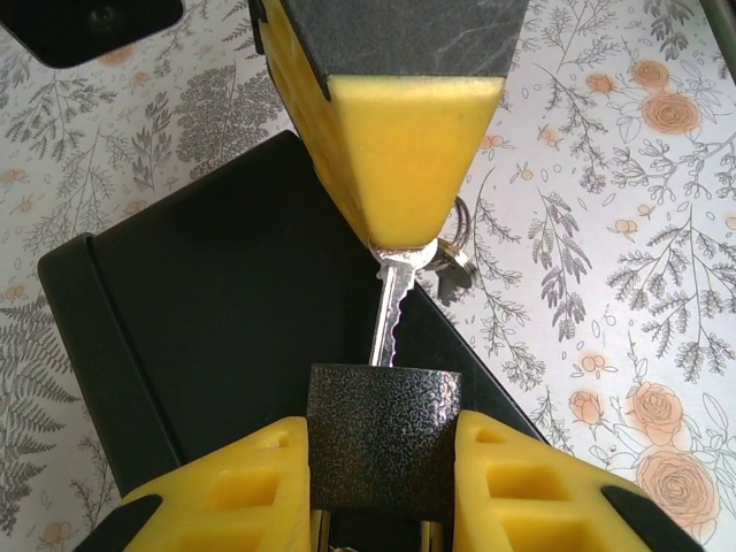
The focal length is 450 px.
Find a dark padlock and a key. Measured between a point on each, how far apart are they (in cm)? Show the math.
Dark padlock: pixel (385, 437), depth ≈ 8.6 cm
Key: pixel (389, 317), depth ≈ 10.2 cm
Gap across the image ≈ 2.1 cm
Depth gap = 10.2 - 8.6 = 1.6 cm
Total distance = sqrt(gap across the image^2 + depth gap^2) = sqrt(2.1^2 + 1.6^2) = 2.6 cm
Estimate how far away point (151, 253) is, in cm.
12.8
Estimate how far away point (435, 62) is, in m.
0.083
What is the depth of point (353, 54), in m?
0.081
